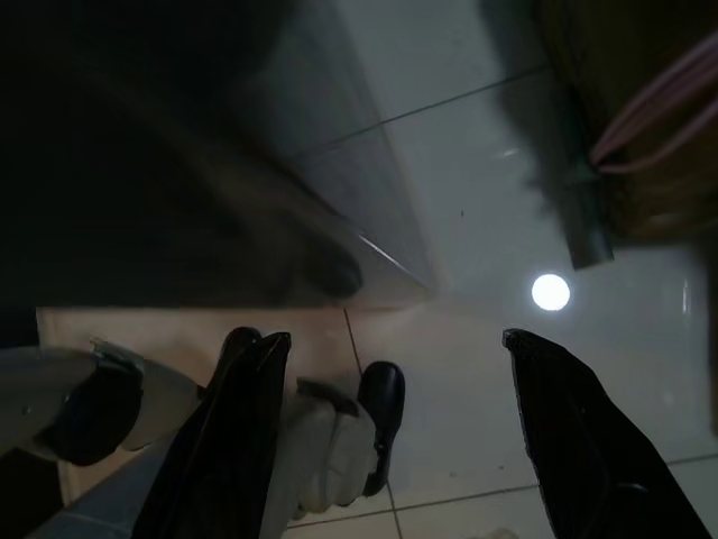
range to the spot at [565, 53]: 56.1 centimeters
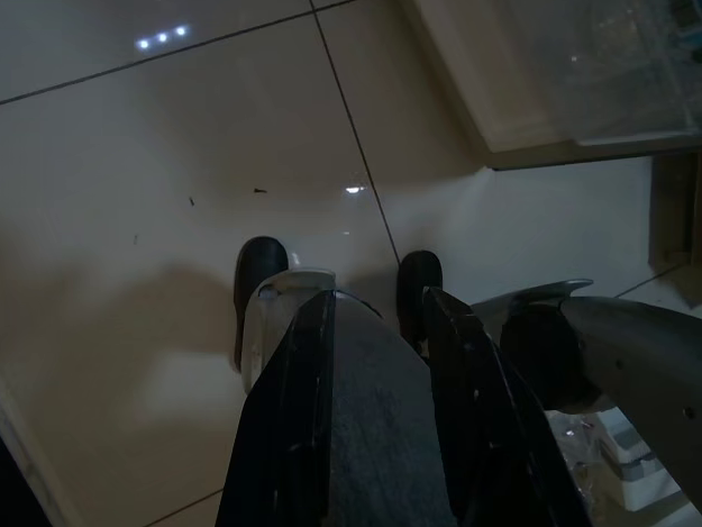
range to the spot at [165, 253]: 59.6 centimeters
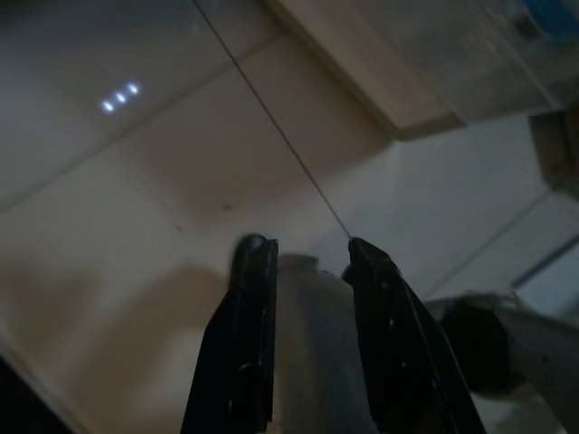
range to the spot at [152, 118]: 59.5 centimeters
